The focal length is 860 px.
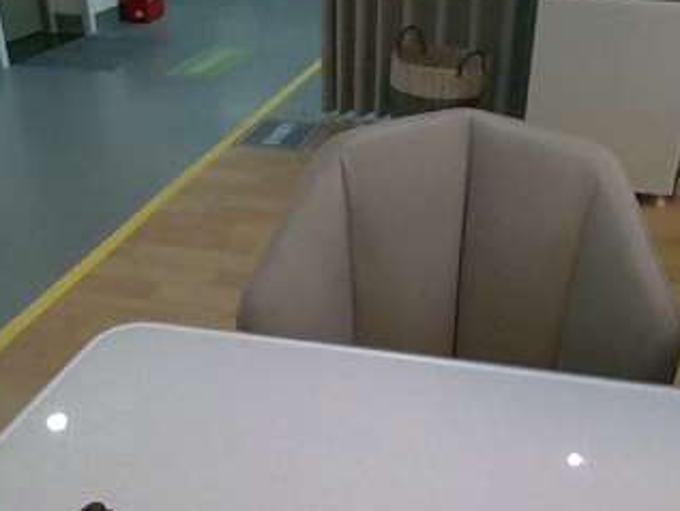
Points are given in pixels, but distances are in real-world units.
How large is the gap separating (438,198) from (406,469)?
0.33 metres

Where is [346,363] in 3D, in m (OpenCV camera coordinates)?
(0.007, 0.109, 0.852)

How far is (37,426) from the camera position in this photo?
74.5 cm

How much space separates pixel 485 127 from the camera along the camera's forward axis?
90.4cm

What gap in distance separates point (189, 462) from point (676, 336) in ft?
1.61

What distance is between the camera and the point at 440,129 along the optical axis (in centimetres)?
90.9

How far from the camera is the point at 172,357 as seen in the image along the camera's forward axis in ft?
2.82

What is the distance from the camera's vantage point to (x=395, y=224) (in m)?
0.91

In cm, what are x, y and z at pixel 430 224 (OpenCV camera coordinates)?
(9.6, -3.1, 91.3)

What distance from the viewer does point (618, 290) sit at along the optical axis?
852 millimetres

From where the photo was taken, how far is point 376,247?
920 millimetres

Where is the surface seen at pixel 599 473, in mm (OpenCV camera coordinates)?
(215, 180, 683)

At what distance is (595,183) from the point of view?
0.86 metres

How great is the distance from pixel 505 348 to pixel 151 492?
43.1cm

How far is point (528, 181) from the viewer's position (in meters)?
0.89

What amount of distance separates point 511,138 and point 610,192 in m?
0.12
